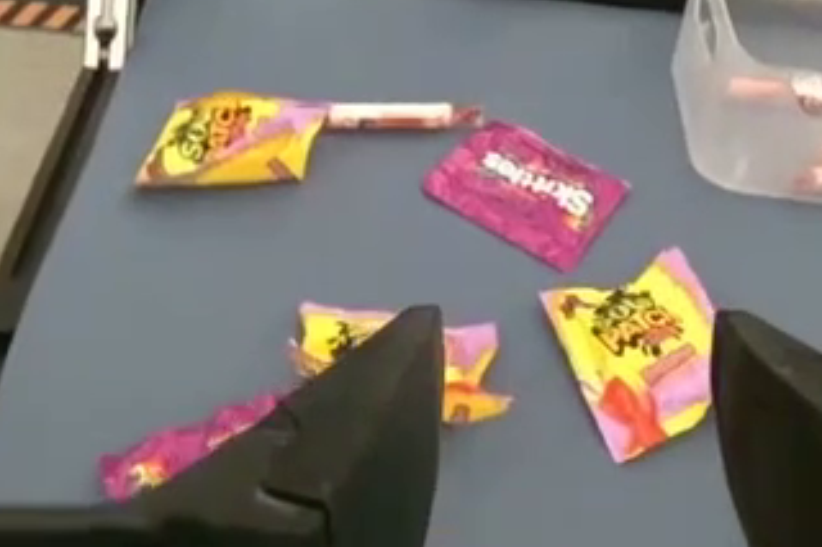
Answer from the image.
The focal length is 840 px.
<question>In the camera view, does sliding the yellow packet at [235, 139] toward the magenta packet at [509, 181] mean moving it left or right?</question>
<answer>Right.</answer>
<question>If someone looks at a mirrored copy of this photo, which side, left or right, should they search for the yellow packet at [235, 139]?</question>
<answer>Right.</answer>
